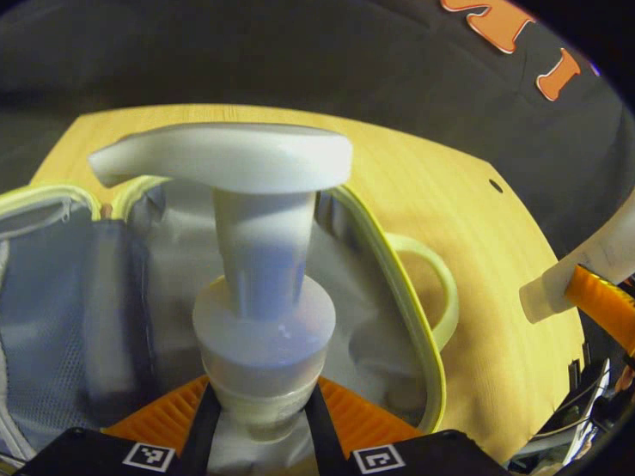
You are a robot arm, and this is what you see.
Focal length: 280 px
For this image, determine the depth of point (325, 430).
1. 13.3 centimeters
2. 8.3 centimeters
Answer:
2
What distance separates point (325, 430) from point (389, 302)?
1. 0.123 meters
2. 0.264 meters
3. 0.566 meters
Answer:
1
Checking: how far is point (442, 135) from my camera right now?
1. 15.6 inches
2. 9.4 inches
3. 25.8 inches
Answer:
3
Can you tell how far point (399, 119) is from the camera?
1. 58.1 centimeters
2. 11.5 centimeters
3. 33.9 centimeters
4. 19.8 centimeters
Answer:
1
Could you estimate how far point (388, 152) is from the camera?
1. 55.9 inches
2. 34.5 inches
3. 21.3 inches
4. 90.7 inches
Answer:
3
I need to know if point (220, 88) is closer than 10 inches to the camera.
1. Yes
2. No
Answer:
2
